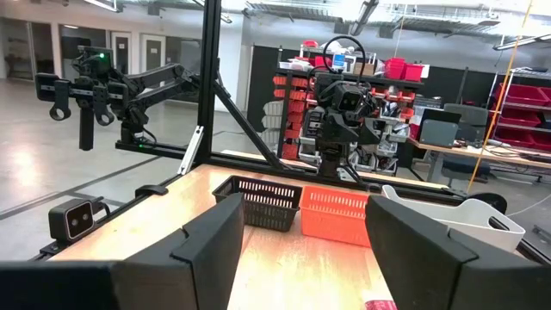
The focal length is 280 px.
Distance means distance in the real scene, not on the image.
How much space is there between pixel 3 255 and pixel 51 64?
12.480ft

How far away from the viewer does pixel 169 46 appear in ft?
14.286

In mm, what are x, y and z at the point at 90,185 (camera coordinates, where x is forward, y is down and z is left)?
(2538, 270, 1716)

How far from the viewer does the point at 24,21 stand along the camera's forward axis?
4.129 m

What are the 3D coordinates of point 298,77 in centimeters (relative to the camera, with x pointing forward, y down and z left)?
(282.8, -79.8, -21.8)

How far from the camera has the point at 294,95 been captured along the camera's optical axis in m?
2.868

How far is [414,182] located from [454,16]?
4250mm

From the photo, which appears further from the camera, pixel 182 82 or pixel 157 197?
pixel 182 82

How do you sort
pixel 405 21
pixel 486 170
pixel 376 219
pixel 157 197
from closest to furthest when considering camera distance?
pixel 376 219 → pixel 157 197 → pixel 486 170 → pixel 405 21

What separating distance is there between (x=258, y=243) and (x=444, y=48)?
16.172ft

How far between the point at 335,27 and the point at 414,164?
8.043ft

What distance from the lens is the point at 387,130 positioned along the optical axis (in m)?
2.141

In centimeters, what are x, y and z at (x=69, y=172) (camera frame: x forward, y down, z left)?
(273.2, 16.2, 206.4)

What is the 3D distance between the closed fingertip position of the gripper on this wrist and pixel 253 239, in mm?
360

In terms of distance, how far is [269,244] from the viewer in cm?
43.9

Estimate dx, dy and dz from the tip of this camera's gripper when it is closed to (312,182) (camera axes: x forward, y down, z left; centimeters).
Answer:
(63.9, 5.1, -8.6)

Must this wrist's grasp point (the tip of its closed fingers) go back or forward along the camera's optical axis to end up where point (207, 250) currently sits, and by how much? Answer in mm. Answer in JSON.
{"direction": "back", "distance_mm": 43}

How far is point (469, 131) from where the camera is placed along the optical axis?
2.189 metres

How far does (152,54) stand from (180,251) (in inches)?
197.74

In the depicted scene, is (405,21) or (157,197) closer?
(157,197)

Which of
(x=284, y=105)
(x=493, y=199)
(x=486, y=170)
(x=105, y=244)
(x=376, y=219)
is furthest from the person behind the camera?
(x=486, y=170)

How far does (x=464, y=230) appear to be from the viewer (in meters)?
0.414

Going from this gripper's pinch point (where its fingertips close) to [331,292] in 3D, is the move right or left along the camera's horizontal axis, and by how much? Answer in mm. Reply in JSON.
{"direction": "right", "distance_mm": 58}

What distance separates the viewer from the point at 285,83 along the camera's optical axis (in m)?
2.902

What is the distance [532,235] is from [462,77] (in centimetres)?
259.1

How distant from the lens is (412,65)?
2.066m

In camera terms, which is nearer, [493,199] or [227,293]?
[227,293]
